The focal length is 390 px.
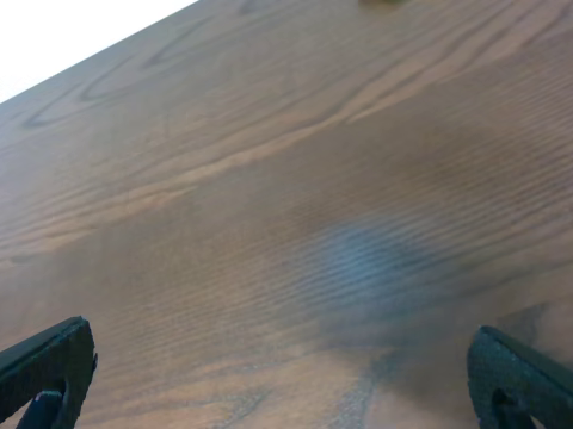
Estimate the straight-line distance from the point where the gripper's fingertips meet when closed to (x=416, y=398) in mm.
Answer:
137

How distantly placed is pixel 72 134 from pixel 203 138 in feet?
0.669

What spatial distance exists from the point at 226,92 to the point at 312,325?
10.31 inches

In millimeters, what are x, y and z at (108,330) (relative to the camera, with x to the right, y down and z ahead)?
(-134, 87, 286)

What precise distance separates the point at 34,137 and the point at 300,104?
0.366 meters

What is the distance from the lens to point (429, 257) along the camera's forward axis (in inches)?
9.21

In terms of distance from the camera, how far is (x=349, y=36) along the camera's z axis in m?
0.375

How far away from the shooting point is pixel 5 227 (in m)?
0.404

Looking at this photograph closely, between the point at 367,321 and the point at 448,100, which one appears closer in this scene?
the point at 367,321

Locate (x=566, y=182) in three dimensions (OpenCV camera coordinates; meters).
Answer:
(0.165, -0.019, 0.230)

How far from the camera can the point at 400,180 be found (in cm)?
26.9

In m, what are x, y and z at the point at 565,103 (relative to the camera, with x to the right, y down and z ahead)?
(0.185, -0.074, 0.258)

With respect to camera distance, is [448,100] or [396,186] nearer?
[396,186]

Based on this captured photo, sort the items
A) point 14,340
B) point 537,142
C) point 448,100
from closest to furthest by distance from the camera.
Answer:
point 537,142 < point 448,100 < point 14,340

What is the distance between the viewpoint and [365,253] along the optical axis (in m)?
0.249

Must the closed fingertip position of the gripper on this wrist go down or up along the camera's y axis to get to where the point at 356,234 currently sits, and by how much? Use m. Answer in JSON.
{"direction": "up", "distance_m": 0.021}

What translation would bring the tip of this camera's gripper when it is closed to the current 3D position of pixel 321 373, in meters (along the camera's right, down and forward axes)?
(0.022, 0.056, 0.125)

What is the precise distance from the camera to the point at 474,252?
22.7 centimetres

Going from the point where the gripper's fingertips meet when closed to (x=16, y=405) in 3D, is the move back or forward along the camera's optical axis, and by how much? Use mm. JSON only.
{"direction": "back", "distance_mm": 27}

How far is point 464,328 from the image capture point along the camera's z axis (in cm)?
20.7

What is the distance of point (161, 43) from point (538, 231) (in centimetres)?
47.8

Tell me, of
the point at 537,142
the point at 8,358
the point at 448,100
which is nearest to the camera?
the point at 8,358

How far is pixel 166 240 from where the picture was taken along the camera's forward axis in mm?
314

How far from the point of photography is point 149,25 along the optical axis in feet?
1.862

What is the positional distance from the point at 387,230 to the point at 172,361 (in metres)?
0.166

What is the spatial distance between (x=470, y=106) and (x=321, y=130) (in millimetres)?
112

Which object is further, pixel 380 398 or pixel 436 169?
pixel 436 169
